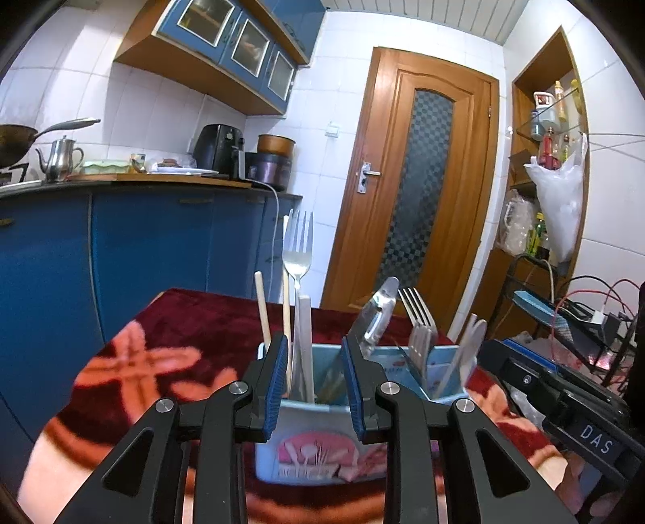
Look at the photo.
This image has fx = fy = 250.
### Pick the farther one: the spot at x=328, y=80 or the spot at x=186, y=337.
spot at x=328, y=80

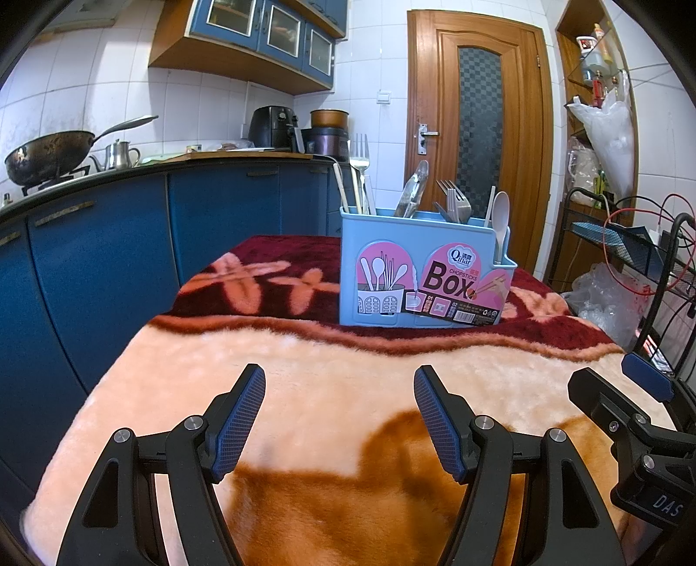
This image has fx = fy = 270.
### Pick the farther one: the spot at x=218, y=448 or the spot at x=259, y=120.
spot at x=259, y=120

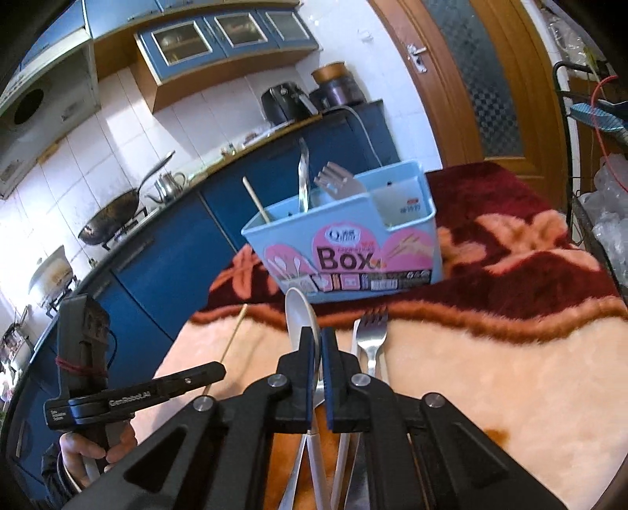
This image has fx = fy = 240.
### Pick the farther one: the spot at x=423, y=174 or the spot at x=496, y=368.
spot at x=423, y=174

